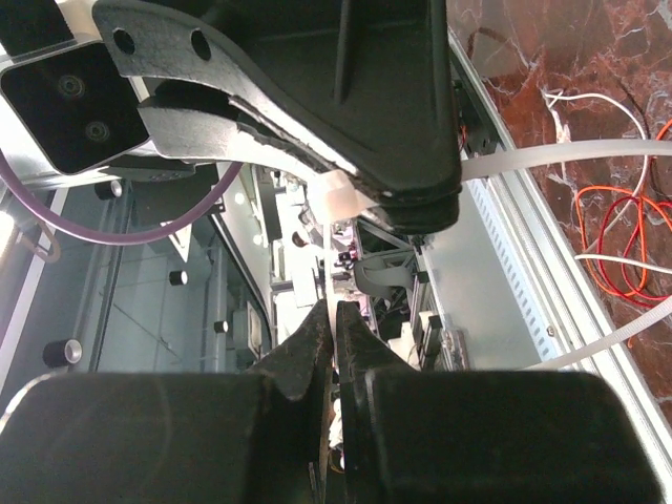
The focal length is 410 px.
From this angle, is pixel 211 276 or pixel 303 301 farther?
pixel 211 276

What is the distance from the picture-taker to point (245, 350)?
4.69 m

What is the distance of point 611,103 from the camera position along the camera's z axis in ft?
0.88

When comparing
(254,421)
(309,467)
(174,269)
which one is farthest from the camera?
(174,269)

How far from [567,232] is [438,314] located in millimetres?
534

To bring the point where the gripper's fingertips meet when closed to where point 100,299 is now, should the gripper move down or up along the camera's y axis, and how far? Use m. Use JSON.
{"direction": "down", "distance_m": 0.341}

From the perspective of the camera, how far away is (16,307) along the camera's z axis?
224.5 cm

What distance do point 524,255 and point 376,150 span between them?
15.38 inches

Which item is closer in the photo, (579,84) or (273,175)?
(579,84)

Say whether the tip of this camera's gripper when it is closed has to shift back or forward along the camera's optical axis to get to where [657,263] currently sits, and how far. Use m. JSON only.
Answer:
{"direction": "forward", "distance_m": 0.101}

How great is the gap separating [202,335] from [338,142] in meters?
4.48

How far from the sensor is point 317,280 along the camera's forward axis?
136.82 inches

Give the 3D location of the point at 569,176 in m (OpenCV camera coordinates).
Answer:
(0.186, -0.063, 0.329)

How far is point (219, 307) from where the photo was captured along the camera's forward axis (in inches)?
173.55

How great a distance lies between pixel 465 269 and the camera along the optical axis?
0.63 meters

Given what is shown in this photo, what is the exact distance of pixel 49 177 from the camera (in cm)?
91.5

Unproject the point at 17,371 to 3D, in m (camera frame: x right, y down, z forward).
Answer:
(-1.862, 0.671, 2.361)

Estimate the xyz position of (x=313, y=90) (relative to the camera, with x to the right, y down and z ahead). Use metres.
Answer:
(-0.006, -0.037, 0.092)

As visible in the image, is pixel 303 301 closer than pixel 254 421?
No

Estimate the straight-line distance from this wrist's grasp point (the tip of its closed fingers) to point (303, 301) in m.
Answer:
3.34

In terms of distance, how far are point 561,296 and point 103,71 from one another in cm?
37.6

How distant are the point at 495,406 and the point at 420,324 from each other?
0.98m

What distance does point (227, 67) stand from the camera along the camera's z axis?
10.0 cm

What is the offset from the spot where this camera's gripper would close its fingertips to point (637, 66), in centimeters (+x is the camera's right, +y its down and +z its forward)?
(18.3, -13.0, 9.3)

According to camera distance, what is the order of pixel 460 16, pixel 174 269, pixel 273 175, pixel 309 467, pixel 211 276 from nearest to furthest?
pixel 309 467 → pixel 460 16 → pixel 273 175 → pixel 174 269 → pixel 211 276

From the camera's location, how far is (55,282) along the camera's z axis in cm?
287.5

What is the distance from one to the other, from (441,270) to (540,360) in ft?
1.20
